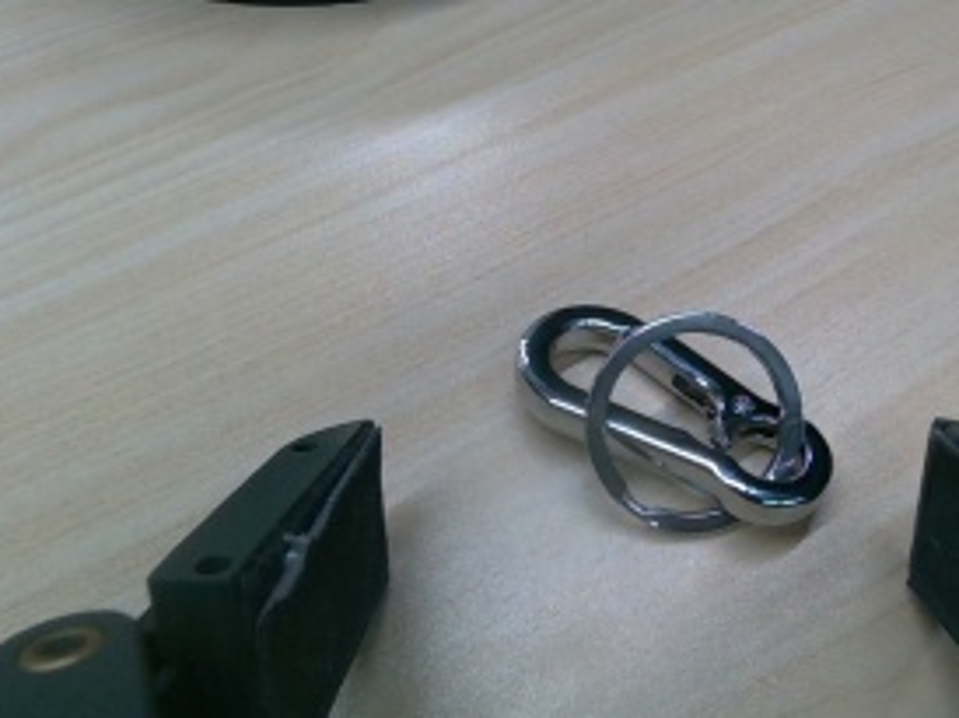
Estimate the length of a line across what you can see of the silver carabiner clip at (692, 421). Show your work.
Real size ~ 4.1 cm
Endpoints: (533, 412), (812, 429)
Size in pixels = sqrt((812 - 533)**2 + (429 - 412)**2) = 280 px
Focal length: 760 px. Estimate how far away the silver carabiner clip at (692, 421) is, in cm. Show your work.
Distance from the camera = focal length * real size / size in pixels = 760 * 4.1 / 280 = 11.1 cm
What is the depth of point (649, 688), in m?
0.100
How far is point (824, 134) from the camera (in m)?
0.149
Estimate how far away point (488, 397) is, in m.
0.121
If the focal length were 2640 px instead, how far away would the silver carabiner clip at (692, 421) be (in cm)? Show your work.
Distance from the camera = focal length * real size / size in pixels = 2640 * 4.1 / 280 = 38.7 cm
